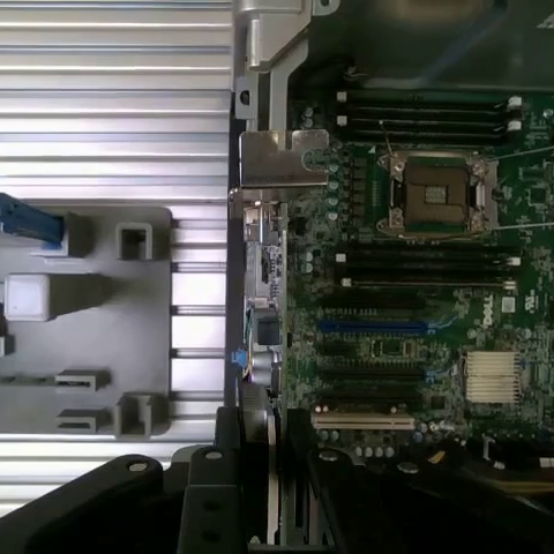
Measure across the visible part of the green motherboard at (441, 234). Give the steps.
Real size: about 30.1 cm
Endpoints: (437, 440), (444, 94)
Apparent size = sqrt((444 - 437)^2 + (440 - 94)^2) = 346 px
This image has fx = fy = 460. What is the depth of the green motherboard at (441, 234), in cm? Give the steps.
Depth = focal length * real size / apparent size = 460 * 30.1 / 346 = 40.0 cm
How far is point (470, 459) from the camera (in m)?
0.375
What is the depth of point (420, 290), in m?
0.393
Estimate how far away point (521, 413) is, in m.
0.395
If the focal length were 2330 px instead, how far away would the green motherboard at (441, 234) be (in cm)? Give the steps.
Depth = focal length * real size / apparent size = 2330 * 30.1 / 346 = 202.7 cm
